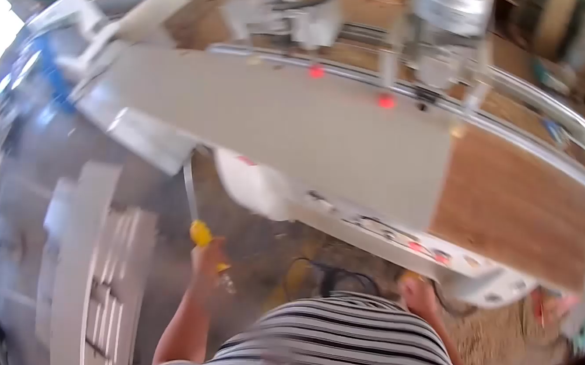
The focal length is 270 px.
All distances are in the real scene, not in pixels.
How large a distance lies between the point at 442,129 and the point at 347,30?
513mm

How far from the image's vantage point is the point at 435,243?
0.682 m

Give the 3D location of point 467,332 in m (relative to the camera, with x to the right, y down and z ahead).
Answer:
(0.914, 0.785, 1.015)

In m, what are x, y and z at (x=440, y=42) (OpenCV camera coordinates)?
(0.283, -0.262, 0.401)

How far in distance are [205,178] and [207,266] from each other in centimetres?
114.0

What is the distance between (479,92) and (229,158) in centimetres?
77.6

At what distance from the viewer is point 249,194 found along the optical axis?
0.966 m

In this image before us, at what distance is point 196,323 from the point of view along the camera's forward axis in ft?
1.400

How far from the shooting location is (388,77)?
0.629 meters

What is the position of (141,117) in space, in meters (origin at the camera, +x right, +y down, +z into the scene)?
(-0.757, -0.322, 1.169)

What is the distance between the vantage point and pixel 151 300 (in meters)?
1.334

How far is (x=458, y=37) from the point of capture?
378mm

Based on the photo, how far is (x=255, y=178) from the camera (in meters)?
0.908

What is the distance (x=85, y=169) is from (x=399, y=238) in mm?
1579

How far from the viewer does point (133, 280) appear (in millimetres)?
1163

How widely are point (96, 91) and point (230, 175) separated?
1.095m

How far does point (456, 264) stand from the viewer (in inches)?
27.02

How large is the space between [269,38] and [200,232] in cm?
58.3
